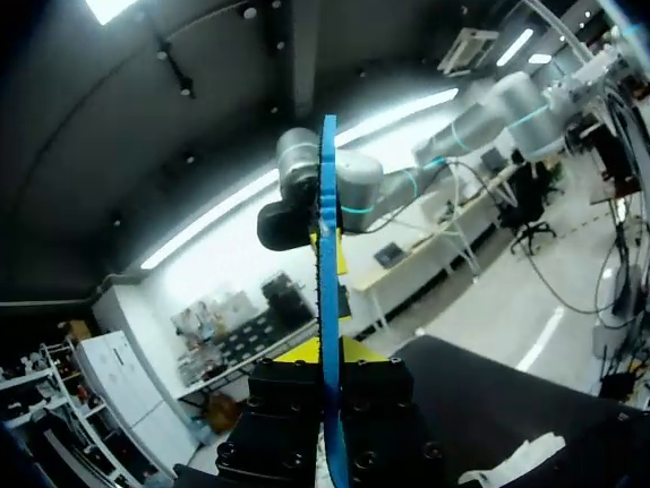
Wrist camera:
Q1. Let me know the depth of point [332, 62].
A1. 250.9 cm

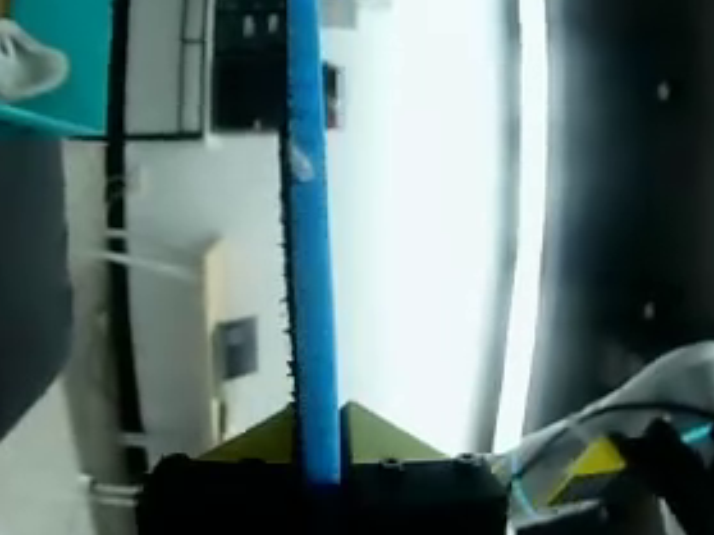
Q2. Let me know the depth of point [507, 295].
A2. 335.0 cm

